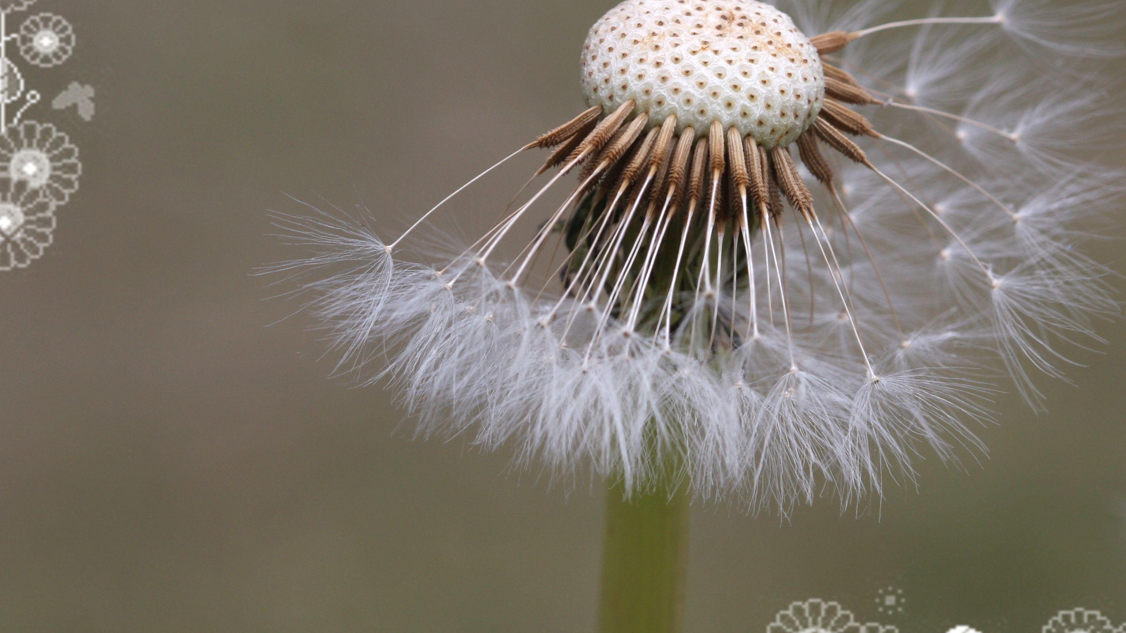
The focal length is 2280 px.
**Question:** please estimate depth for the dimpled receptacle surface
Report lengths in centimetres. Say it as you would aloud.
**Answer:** Eleven centimetres.

